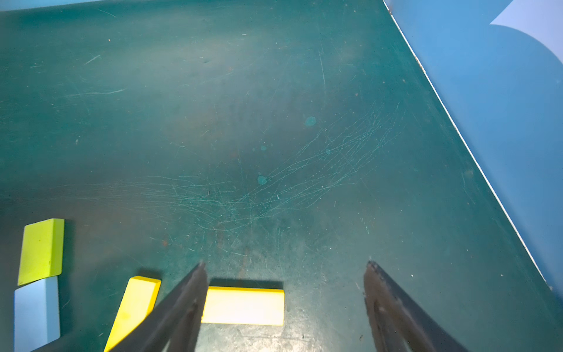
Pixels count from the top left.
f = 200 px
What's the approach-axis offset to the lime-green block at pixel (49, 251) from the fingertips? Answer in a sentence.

Depth-wise, along the approach, the lime-green block at pixel (49, 251) lies in front of the fingers by 9.9 cm.

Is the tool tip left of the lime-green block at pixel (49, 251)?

nope

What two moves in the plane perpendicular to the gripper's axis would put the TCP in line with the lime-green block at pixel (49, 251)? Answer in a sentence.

The sideways and vertical offset from the gripper's axis to the lime-green block at pixel (49, 251) is 26.8 cm left and 9.3 cm down.

